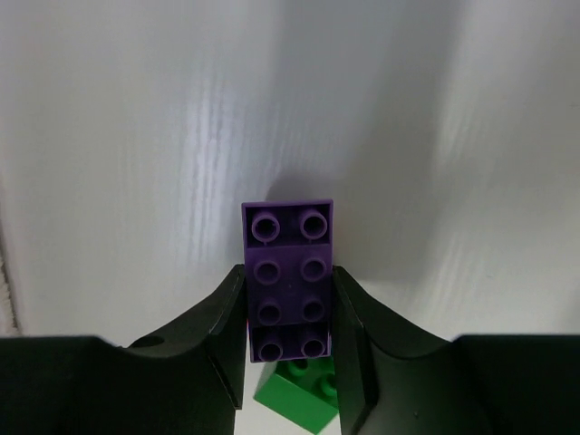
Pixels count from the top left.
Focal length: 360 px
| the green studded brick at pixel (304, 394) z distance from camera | 14 cm |
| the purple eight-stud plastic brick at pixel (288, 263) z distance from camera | 12 cm |
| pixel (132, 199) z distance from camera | 15 cm |
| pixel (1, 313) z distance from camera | 19 cm |
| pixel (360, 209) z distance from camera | 14 cm |
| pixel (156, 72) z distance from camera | 13 cm |
